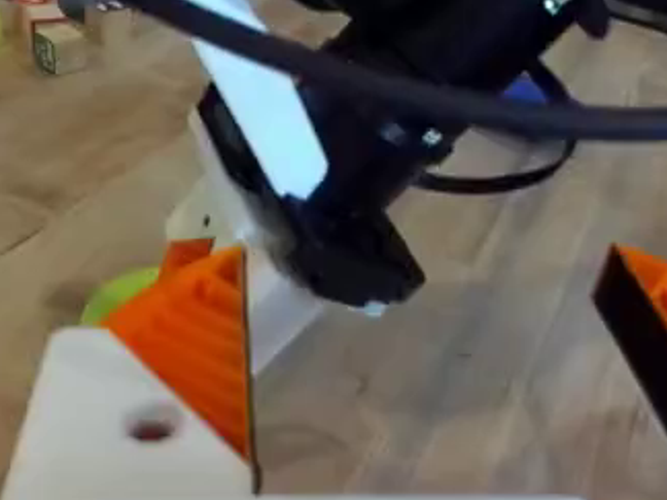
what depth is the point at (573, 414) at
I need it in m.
0.395m.
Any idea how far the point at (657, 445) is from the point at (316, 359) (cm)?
17.2cm.
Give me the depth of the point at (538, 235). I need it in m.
0.519m.
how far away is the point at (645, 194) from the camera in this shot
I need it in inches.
23.3in.
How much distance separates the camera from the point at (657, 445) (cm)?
38.9cm.
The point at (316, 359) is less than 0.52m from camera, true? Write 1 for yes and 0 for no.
1
